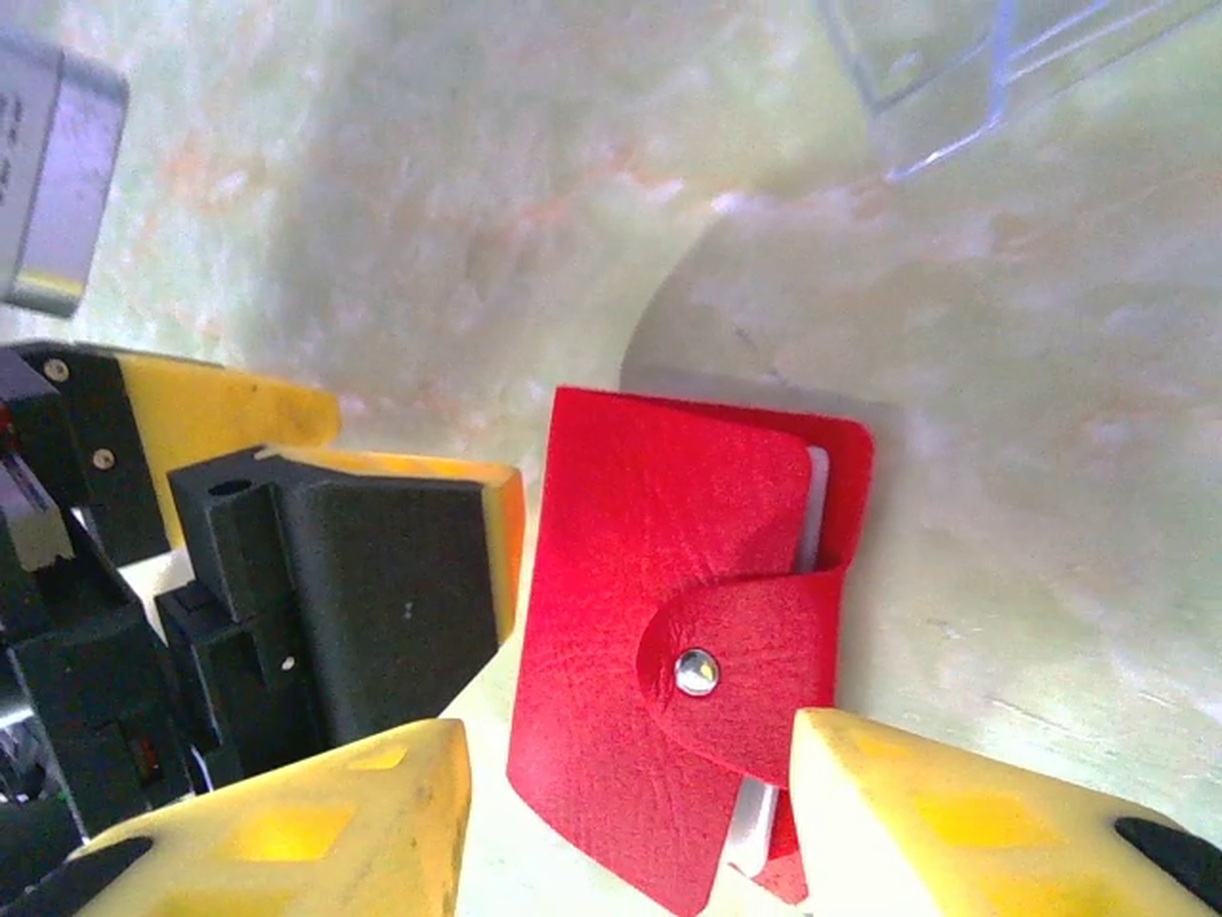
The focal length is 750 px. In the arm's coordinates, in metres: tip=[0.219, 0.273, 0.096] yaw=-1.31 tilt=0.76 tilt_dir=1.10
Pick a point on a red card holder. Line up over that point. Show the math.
Red card holder: pixel (673, 520)
Going straight down, the gripper lands at: (830, 648)
Gap right in the image ≈ -0.034 m
Gap up in the image ≈ 0.026 m
Image right, in the arm's axes = (cos(yaw), sin(yaw)) = (cos(-1.31), sin(-1.31)) = (0.258, -0.966)
Image up, in the arm's axes = (-sin(yaw), cos(yaw)) = (0.966, 0.258)
Move = gap right × image right + gap up × image up = -0.034 × (0.258, -0.966) + 0.026 × (0.966, 0.258) = (0.016, 0.040) m
New position = tip + move = (0.219, 0.273) + (0.016, 0.040) = (0.235, 0.313) m
Distance to move = √(0.016² + 0.040²) = 0.043 m
Lined up to begin with (within 0.02 m)? 0.043 ≥ 0.02, so no
